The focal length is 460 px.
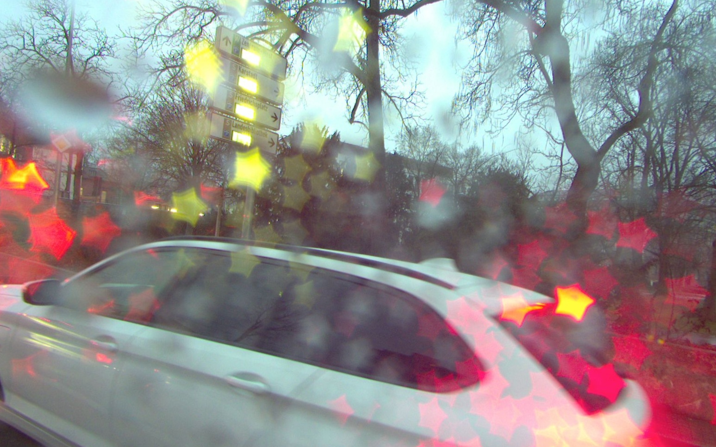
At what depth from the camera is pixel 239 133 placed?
32.6 ft

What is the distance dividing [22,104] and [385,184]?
39.4 ft

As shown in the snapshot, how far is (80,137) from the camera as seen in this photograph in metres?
17.8

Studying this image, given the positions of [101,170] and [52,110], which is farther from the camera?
[101,170]

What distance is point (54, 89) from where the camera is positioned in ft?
45.6

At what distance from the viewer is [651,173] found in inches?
522

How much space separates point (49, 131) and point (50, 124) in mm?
211

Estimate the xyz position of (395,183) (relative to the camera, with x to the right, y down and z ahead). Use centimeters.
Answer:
(337, -337, 4060)

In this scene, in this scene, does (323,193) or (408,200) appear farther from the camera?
(408,200)

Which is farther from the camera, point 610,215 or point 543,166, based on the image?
point 543,166

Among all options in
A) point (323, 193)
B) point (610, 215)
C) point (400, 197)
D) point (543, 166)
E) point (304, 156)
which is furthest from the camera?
point (400, 197)

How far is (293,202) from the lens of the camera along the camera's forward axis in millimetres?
33555

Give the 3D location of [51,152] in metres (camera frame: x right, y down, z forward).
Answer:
(-9.23, -2.04, 14.05)

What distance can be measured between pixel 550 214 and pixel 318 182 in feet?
82.8

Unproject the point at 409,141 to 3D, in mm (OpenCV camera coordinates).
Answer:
(211, -324, 1892)

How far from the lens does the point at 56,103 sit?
14002 millimetres

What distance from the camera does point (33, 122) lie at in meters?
13.8

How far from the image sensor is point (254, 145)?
10.3 m

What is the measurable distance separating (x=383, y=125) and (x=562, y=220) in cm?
668

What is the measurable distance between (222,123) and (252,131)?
759 millimetres

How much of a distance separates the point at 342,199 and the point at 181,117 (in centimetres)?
2335

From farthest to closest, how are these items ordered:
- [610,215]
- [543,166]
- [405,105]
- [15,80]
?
1. [15,80]
2. [543,166]
3. [610,215]
4. [405,105]

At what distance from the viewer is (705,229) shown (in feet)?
88.1
